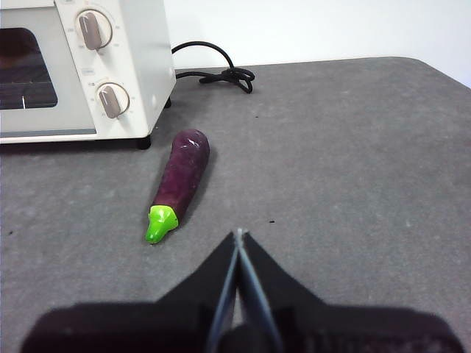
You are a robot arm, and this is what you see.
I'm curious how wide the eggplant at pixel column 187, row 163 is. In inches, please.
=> approx. 1.4 inches
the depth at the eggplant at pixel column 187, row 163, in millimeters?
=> approx. 342 millimeters
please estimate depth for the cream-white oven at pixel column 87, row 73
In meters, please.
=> approx. 0.365 meters
